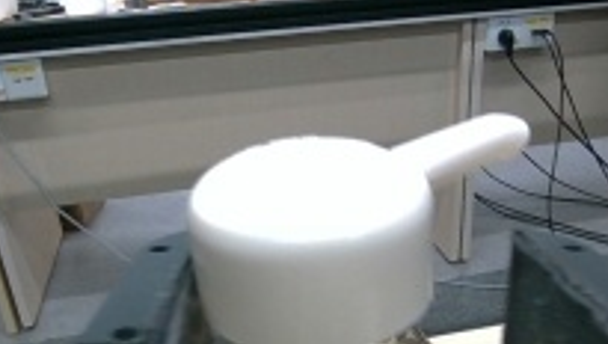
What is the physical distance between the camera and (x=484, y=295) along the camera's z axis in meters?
1.689

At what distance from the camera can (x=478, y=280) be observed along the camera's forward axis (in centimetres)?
176.2

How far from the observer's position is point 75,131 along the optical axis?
61.11 inches

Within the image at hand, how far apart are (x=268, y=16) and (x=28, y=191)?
2.877 ft

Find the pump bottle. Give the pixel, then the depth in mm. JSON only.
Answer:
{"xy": [333, 321], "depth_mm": 75}

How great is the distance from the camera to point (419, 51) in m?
1.613

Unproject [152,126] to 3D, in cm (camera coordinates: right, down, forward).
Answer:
(-36.6, -10.8, 157.8)

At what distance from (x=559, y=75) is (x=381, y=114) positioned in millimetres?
458

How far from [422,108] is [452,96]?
0.272 feet

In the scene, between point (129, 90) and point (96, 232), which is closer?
point (129, 90)

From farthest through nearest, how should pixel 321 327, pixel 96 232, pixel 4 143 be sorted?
1. pixel 96 232
2. pixel 4 143
3. pixel 321 327

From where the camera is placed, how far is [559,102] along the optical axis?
1672 millimetres

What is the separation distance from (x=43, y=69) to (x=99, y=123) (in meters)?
0.169

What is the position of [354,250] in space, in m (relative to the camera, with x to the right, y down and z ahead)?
(0.006, 0.009, 0.073)

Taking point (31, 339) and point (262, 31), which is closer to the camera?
point (262, 31)

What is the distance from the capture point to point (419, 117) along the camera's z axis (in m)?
1.669

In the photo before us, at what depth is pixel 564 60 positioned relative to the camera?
166.3cm

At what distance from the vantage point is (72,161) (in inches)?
61.97
